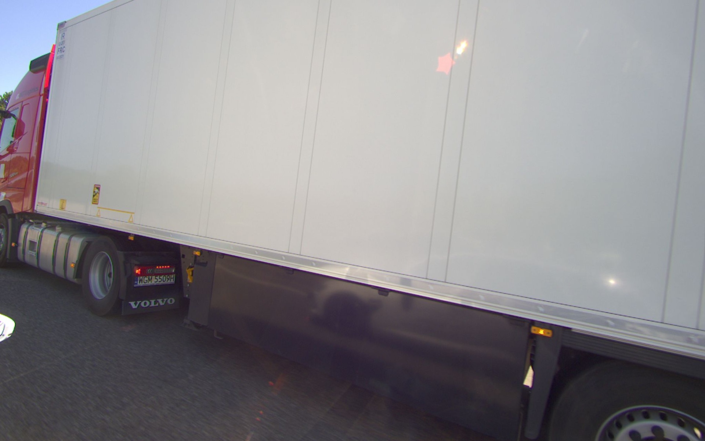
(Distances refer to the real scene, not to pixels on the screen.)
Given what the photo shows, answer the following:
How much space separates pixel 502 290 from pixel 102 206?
4.75m

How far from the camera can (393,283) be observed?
7.85 feet

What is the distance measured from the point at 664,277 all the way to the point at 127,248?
5221 mm

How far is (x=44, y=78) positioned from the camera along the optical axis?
628 centimetres

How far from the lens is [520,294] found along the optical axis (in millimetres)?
2076

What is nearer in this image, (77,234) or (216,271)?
(216,271)

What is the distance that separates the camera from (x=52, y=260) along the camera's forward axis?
17.8ft

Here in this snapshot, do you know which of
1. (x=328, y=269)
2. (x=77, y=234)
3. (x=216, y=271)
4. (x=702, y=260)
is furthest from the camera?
(x=77, y=234)

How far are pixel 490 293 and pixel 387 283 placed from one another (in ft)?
2.12

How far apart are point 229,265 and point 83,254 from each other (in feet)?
7.31

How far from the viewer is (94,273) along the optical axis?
476 centimetres

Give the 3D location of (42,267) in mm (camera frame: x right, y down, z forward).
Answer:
(-4898, 561, 5690)

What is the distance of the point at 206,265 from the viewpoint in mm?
3991

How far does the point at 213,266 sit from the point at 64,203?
2.97 metres

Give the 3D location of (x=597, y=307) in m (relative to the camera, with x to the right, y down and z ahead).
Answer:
(1.27, 0.38, 1.89)

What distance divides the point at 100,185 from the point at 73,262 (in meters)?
1.27

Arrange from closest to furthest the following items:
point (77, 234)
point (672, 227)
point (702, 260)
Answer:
point (702, 260), point (672, 227), point (77, 234)

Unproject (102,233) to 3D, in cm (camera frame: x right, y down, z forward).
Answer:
(-388, 5, 561)

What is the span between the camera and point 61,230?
18.1 ft

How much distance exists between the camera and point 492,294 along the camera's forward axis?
2.14 meters

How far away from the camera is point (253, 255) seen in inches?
124

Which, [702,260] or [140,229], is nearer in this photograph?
[702,260]

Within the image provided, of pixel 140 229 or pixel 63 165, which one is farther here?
pixel 63 165
